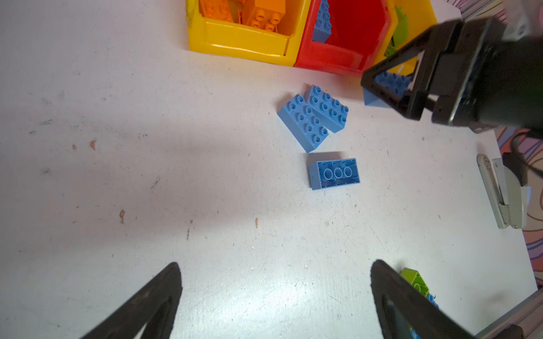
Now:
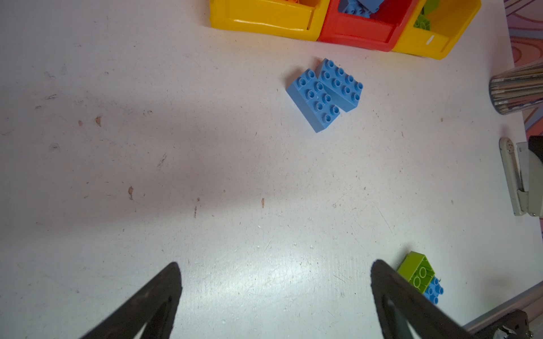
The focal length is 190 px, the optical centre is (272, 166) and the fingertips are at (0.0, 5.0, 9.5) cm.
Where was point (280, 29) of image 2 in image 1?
[258, 54]
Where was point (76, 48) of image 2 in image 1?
[74, 76]
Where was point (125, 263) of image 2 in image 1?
[112, 292]
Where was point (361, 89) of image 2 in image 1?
[346, 112]
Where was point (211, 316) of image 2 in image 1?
out of view
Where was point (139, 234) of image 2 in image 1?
[129, 259]
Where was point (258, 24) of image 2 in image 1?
[236, 49]
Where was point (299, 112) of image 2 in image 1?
[290, 133]
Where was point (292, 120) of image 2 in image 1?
[283, 141]
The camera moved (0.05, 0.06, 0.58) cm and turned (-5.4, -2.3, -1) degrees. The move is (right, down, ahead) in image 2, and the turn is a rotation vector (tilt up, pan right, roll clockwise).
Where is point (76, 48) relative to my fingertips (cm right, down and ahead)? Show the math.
In image 1: (74, 76)
Lens distortion: small
Without the rotation = (74, 76) rotated by (5.4, 2.3, 1) degrees = (82, 54)
Disparity in x = 82 - 76 = 6 px, too small to triangulate
Depth ≈ 16.3 cm
Right of the camera ≈ -16.9 cm
Down from the camera ≈ -9.6 cm
Offset = (right, down, depth) - fingertips = (-16.9, -9.6, 16.3) - (0.0, 5.0, 9.5) = (-16.9, -14.6, 6.8) cm
Between the fingers? no
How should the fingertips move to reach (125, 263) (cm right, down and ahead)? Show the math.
In image 1: (112, 292)
Lens distortion: small
Without the rotation = (112, 292) rotated by (5.4, 2.3, 1) degrees = (131, 262)
Disparity in x = 131 - 125 = 6 px, too small to triangulate
Depth ≈ 16.1 cm
Right of the camera ≈ -12.5 cm
Down from the camera ≈ 7.7 cm
Offset = (right, down, depth) - fingertips = (-12.5, 7.7, 16.1) - (0.0, 5.0, 9.5) = (-12.5, 2.7, 6.6) cm
Between the fingers? no
